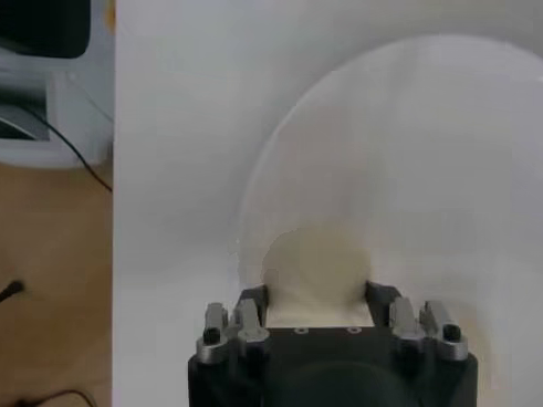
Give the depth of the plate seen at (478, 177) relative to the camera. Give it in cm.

The plate seen at (478, 177) sits about 27 cm away.

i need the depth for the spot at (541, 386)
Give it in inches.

11 in or so.

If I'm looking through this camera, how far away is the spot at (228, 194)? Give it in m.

Somewhere near 0.28 m.

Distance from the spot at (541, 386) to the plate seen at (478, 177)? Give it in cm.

That's roughly 18 cm.

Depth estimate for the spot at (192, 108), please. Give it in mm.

The camera is 275 mm from the spot at (192, 108).

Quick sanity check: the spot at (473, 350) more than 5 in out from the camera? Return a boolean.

true

